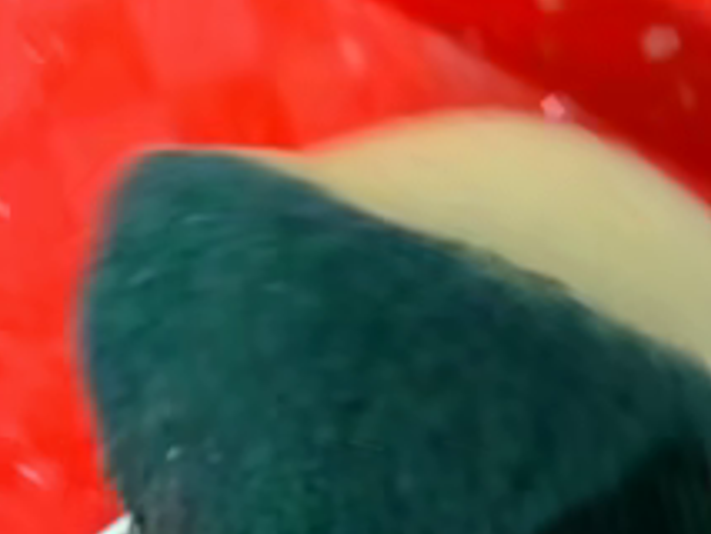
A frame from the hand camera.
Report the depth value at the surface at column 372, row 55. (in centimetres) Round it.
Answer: 12cm
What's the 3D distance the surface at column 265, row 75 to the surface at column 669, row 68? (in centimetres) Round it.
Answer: 5cm
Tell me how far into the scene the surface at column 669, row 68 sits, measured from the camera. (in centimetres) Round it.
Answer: 12cm
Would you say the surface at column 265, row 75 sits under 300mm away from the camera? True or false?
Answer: true
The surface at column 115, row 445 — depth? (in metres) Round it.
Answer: 0.11m
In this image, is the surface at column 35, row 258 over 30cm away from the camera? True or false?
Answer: false
